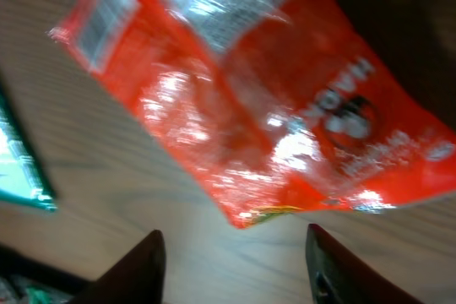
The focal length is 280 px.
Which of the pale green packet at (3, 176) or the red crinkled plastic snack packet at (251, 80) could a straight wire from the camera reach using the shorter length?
the red crinkled plastic snack packet

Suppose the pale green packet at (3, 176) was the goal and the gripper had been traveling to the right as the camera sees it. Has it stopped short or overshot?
overshot

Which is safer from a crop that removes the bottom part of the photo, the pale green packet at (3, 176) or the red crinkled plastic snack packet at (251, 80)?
the red crinkled plastic snack packet

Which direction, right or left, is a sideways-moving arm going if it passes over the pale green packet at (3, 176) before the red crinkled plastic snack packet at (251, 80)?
right

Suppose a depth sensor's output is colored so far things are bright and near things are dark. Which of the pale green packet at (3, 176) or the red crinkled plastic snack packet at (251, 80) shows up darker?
the red crinkled plastic snack packet

